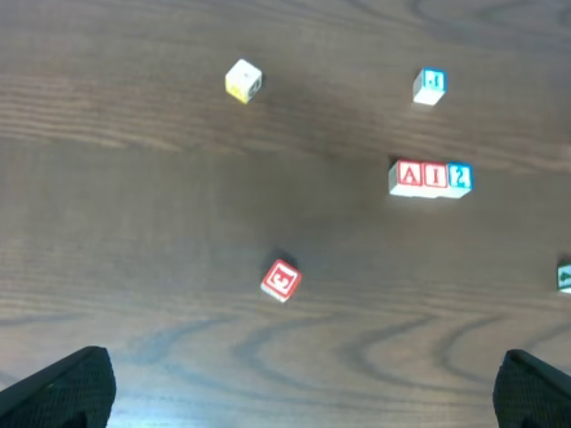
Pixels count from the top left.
**How far is the red block at <281, 280> in front of your fingers, counting only the gripper's forward direction?
Options: 523 millimeters | 275 millimeters | 994 millimeters**
275 millimeters

**If the gripper were to line up with the red block at <281, 280>, would it shift left or right?
Options: left | right**
left

